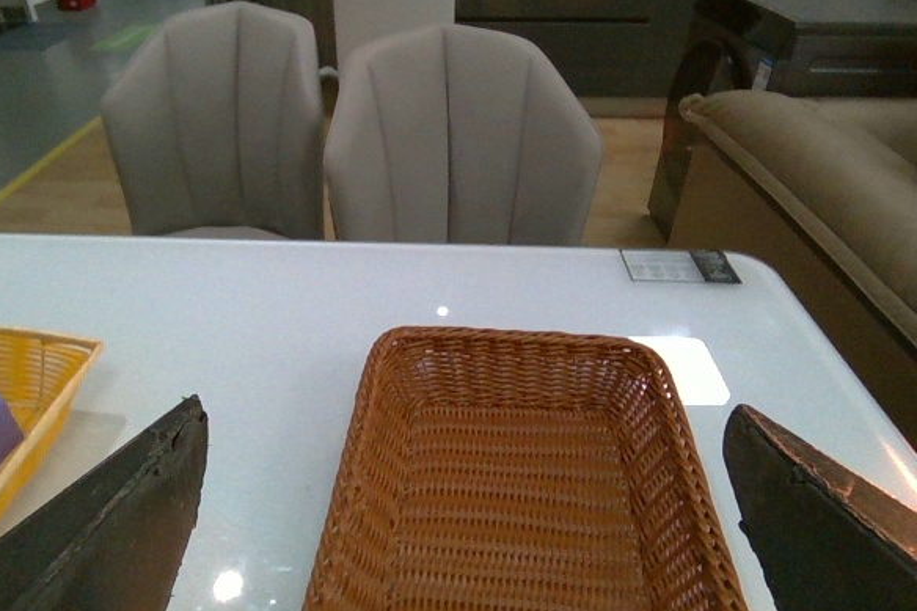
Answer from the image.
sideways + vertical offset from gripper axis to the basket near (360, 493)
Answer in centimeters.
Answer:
It's 4.6 centimeters to the left and 27.3 centimeters down in the gripper's frame.
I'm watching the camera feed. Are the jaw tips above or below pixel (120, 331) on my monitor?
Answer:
The jaw tips appear below pixel (120, 331) in the picture.
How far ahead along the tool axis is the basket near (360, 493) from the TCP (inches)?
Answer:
The basket near (360, 493) is 8.8 inches ahead.
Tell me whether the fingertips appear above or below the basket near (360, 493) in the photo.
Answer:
In the photo, the fingertips are above the basket near (360, 493).
